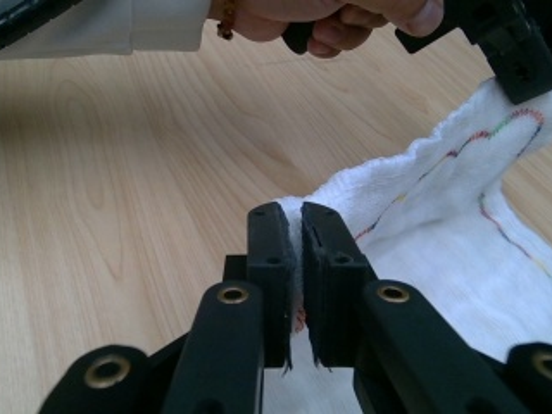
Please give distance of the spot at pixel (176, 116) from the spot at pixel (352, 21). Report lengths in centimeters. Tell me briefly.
Around 13.9 centimetres.
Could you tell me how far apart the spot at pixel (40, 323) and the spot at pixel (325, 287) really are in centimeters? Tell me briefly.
Around 15.5 centimetres.
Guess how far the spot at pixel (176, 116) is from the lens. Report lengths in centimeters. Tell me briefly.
Depth: 27.4 centimetres.
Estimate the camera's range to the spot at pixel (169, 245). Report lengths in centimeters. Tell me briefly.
Estimated at 20.8 centimetres.
